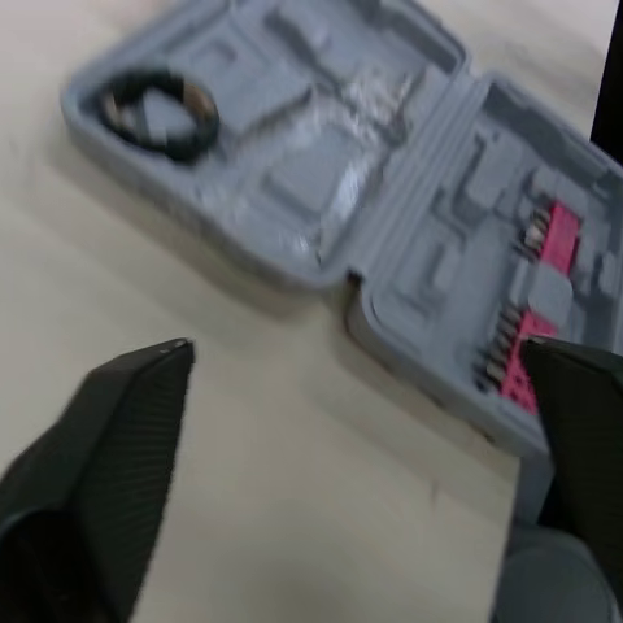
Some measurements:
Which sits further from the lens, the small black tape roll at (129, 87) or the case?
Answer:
Looking at the case and the small black tape roll at (129, 87), the one further back is the case.
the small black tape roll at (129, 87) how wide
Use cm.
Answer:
A gripper closing on the small black tape roll at (129, 87) needs an opening of about 4.3 cm.
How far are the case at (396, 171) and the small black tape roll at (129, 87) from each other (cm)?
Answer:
As the crow flies, the case at (396, 171) to the small black tape roll at (129, 87) is 11.4 cm.
